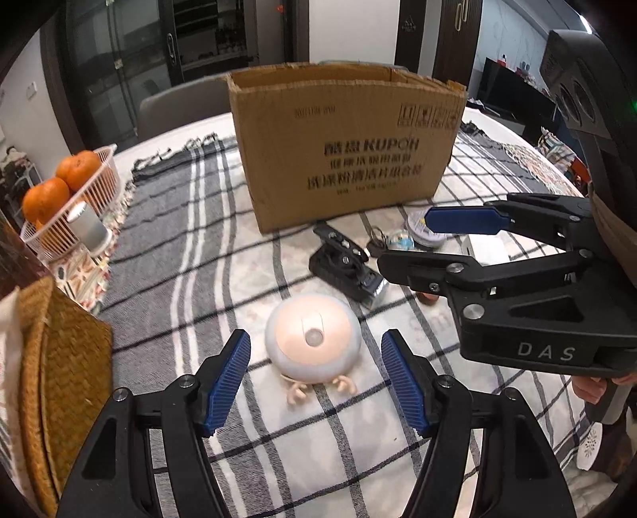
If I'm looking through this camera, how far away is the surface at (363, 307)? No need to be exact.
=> About 21 cm.
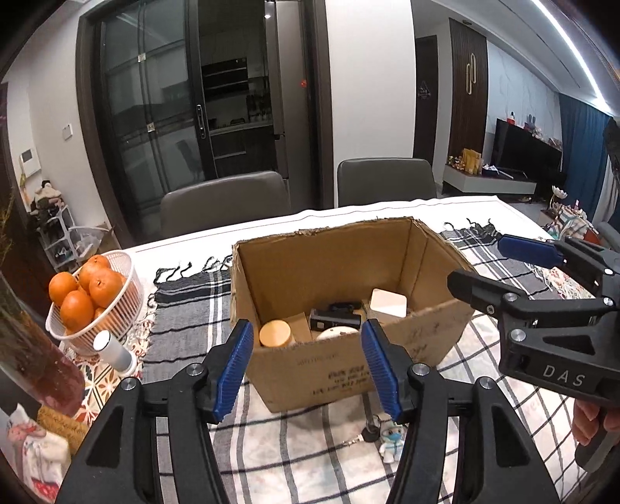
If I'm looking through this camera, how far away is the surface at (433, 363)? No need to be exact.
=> About 26 cm.
